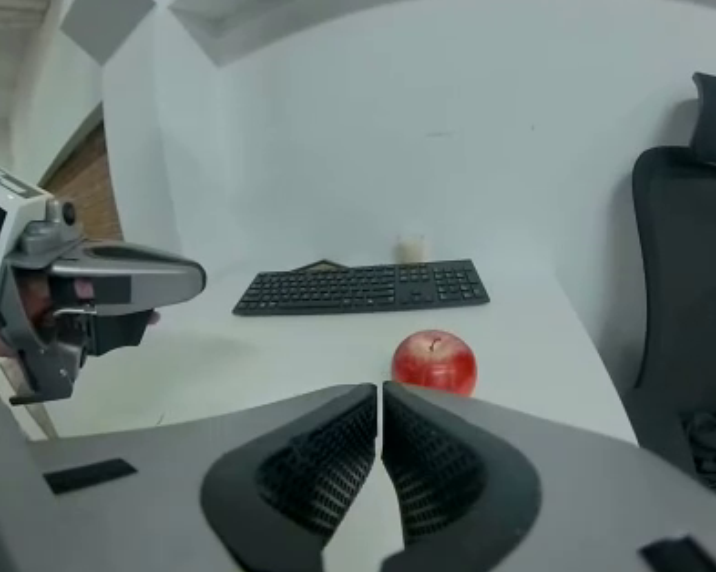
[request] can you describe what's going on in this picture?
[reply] a gripper with two dark, textured fingers is pointed at a white table with a red apple and a black keyboard on it. another grey gripper-like device is being held on the left, and there's a black chair on the right. the wall behind the table is plain white.
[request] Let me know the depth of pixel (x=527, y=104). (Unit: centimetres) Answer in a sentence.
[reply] The distance between the lens and pixel (x=527, y=104) is 38.6cm.
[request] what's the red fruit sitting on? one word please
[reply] table
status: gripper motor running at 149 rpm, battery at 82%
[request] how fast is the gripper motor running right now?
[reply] the gripper motor is running at 149 rpm.
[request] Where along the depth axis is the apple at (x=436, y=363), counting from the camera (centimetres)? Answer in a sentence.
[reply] The distance between the lens and the apple at (x=436, y=363) is 23.4cm.
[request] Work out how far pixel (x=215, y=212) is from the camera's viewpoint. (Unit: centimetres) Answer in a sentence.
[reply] Pixel (x=215, y=212) appears at a camera distance of 71.1cm.
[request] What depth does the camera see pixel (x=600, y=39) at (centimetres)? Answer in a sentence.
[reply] The camera sees pixel (x=600, y=39) at a depth of 27.1cm.
